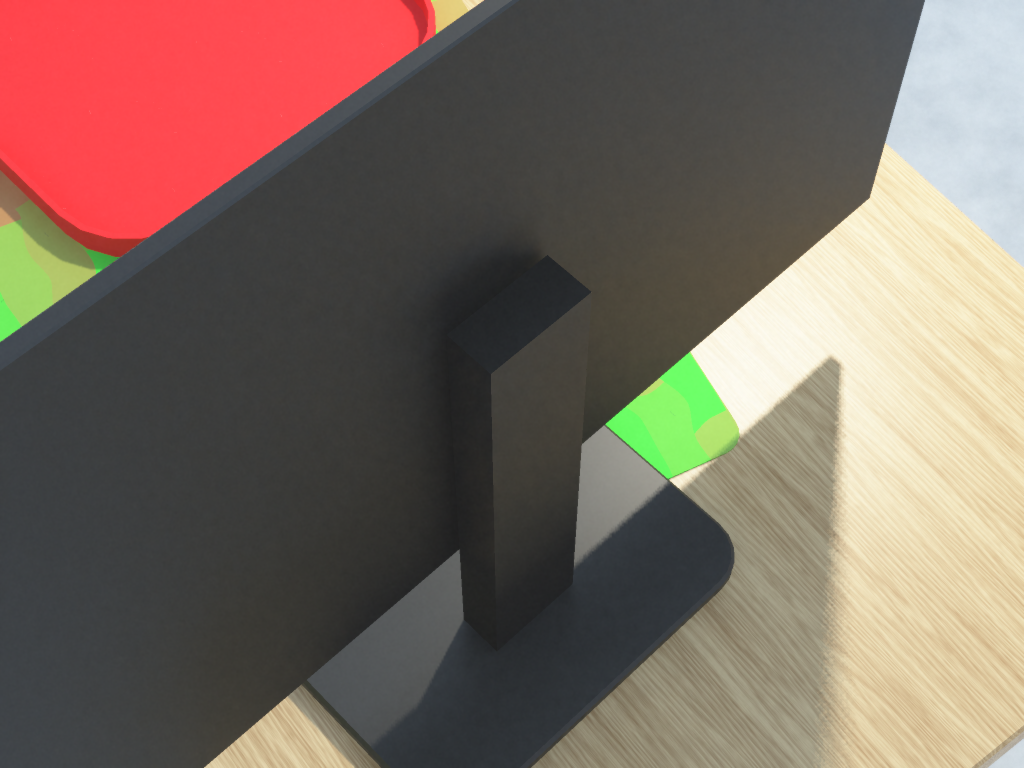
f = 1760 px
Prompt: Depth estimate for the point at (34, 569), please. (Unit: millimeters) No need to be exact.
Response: 576 mm

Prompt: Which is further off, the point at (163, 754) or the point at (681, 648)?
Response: the point at (681, 648)

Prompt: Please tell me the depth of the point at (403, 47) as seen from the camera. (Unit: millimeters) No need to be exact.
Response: 1129 mm

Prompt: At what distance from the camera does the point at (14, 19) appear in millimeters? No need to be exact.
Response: 1143 mm

